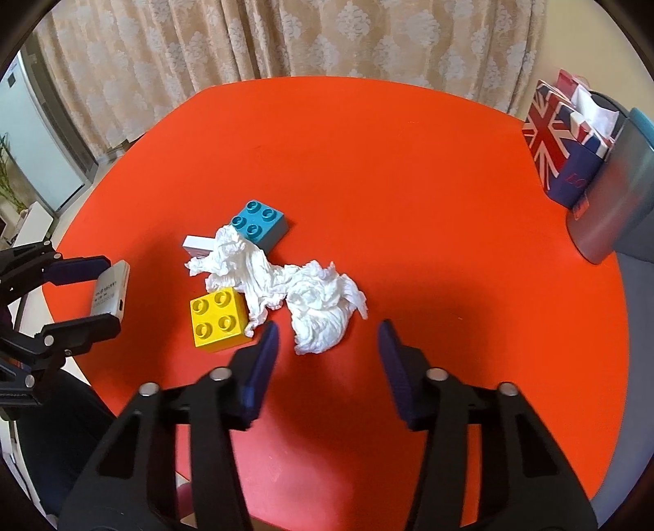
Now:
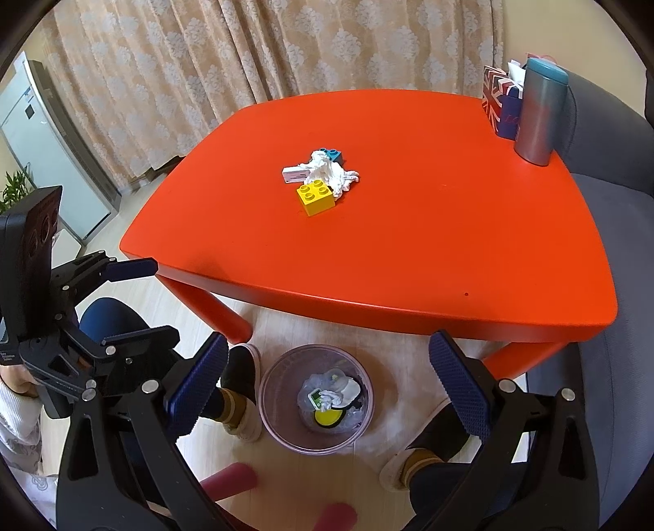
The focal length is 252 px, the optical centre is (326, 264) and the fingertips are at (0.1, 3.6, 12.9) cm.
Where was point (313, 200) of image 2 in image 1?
[209, 340]
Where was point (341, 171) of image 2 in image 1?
[268, 273]
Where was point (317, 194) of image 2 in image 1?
[216, 329]
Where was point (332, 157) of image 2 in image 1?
[260, 232]
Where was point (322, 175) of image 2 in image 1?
[233, 278]
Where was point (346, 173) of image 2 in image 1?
[276, 277]
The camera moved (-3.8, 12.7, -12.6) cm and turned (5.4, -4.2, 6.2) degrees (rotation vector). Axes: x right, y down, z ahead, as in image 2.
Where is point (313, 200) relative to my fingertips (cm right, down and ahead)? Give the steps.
In image 1: (209, 340)
Lens distortion: noticeable, but triangulation still works here
Without the rotation = (209, 340) rotated by (-5.4, 4.2, -6.2) degrees = (237, 375)
Parallax in y = 375 - 200 = 175 px
Pixels from centre = 375 - 264 = 111 px
Depth = (focal length × move down - pixels from centre × move ahead) / parallax = (252 × 12.7 - 111 × (-12.6)) / 175 = (3200.4 - (-1398.6)) / 175 = 4599 / 175 = 26.3 cm
Right of the camera ≈ -1.4 cm
Down from the camera ≈ -6.9 cm
From the fingertips = (right, down, depth) - fingertips = (-1.4, -6.9, 26.3) - (0.1, 3.6, 12.9) = (-1.5, -10.5, 13.4) cm
Between the fingers? no
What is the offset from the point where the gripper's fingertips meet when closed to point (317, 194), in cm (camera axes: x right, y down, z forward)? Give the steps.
In image 1: (216, 329)
Lens distortion: small
Without the rotation = (216, 329) rotated by (-5.4, 4.2, -6.2) degrees = (243, 363)
Parallax in y = 363 - 194 = 169 px
Pixels from centre = 363 - 264 = 99 px
Depth = (focal length × move down - pixels from centre × move ahead) / parallax = (252 × 12.7 - 99 × (-12.6)) / 169 = (3200.4 - (-1247.4)) / 169 = 4447.8 / 169 = 26.3 cm
Right of the camera ≈ -1.0 cm
Down from the camera ≈ -7.5 cm
From the fingertips = (right, down, depth) - fingertips = (-1.0, -7.5, 26.3) - (0.1, 3.6, 12.9) = (-1.1, -11.1, 13.4) cm
Between the fingers? no
